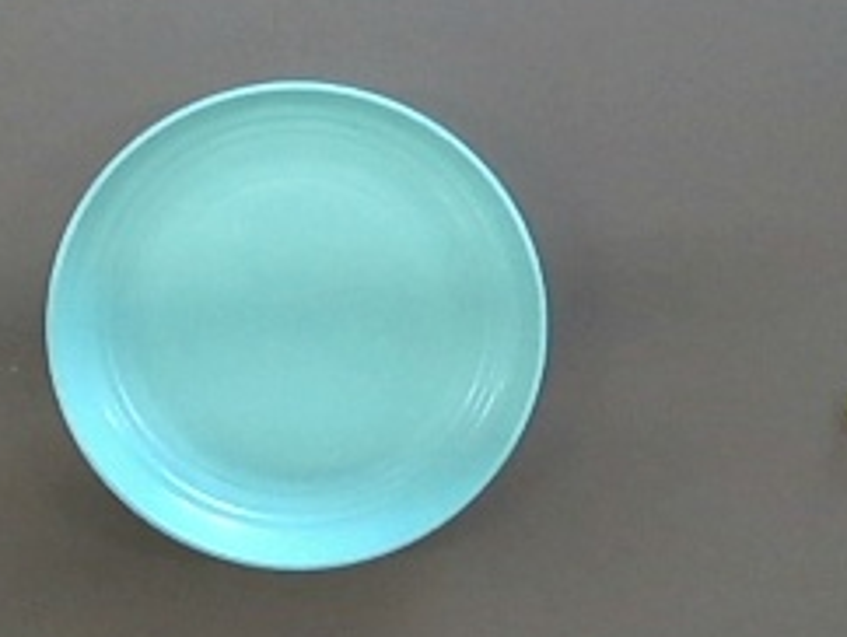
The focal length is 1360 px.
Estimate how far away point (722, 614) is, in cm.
58.5
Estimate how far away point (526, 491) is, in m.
0.574
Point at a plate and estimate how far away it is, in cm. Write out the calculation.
Pixel: (295, 313)
Edges: (122, 500), (471, 151)
Apparent span = √((471 − 122)² + (500 − 151)²) = 494 px
Actual span ≈ 19.7 cm
Depth = focal length × actual span / apparent span = 1360 × 19.7 / 494 = 54.2 cm
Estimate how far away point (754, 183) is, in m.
0.554
